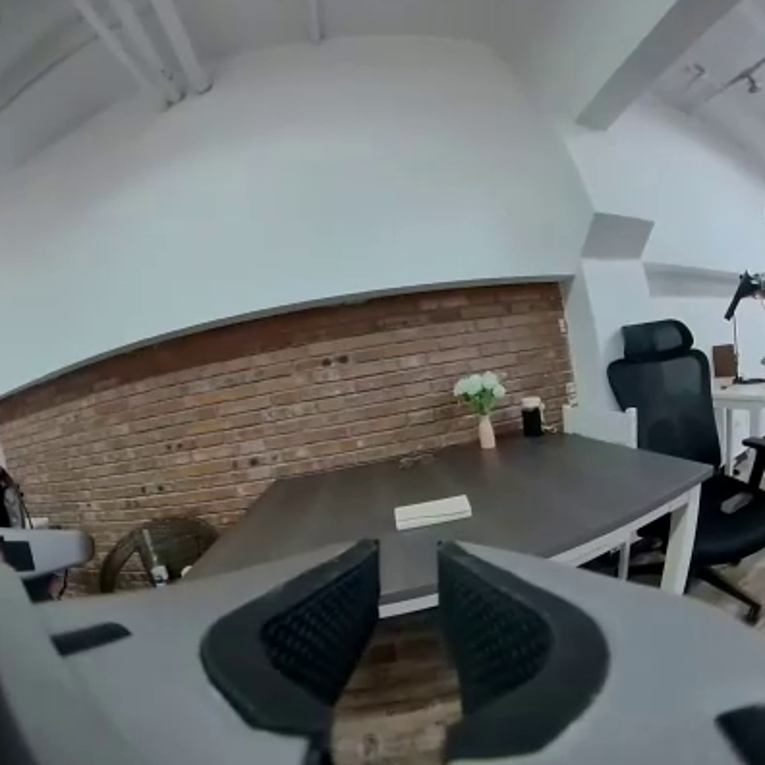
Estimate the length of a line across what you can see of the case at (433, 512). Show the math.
Actual span ≈ 16.6 cm
Edges: (394, 519), (470, 506)
Span in pixels = sqrt((470 - 394)^2 + (519 - 506)^2) = 77 px
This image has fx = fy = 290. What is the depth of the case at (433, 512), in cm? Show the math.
Depth = focal length * actual span / span in pixels = 290 * 16.6 / 77 = 62.5 cm
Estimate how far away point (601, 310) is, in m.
1.101
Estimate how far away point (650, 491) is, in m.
0.492
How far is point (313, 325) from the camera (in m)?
1.145
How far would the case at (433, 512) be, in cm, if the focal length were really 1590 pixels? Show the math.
Depth = focal length * actual span / span in pixels = 1590 * 16.6 / 77 = 342.8 cm
